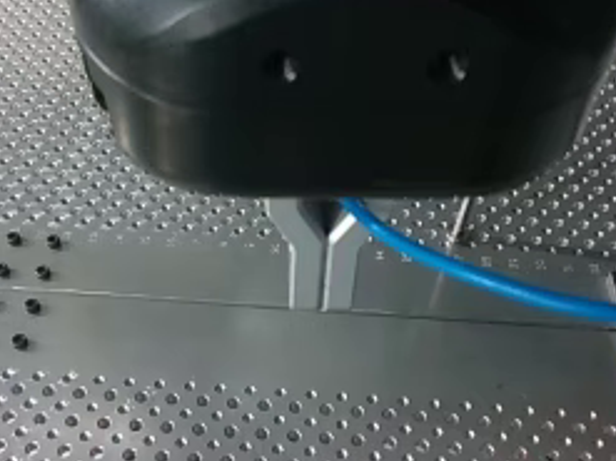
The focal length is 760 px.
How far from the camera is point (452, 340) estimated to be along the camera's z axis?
528 millimetres

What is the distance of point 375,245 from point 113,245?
200mm

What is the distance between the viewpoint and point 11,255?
0.55m

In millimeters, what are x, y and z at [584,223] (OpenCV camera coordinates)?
(218, -6, 613)

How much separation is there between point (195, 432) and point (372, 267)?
0.18 metres

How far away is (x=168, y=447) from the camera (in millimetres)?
460

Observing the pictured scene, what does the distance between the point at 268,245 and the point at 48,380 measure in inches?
7.37

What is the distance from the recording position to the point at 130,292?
53.7cm

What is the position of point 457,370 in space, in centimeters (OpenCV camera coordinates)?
(10.0, 9.4, 51.3)

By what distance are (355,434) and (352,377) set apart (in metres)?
0.04

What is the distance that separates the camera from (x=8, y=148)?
63.1 centimetres

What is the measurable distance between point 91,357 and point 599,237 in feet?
1.29

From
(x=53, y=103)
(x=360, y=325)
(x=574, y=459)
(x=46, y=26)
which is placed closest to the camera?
(x=574, y=459)

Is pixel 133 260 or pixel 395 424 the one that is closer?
pixel 395 424

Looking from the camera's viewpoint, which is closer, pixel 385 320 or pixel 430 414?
pixel 430 414

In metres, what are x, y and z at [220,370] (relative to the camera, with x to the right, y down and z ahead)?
(-0.058, 0.093, 0.500)

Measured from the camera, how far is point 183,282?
21.50 inches

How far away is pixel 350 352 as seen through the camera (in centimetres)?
51.6

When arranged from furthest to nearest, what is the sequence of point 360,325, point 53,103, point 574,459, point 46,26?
1. point 46,26
2. point 53,103
3. point 360,325
4. point 574,459

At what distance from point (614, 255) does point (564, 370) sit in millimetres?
121

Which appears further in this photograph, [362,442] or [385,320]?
[385,320]

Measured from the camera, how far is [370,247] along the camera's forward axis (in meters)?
0.58

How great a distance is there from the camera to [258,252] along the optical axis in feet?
1.87
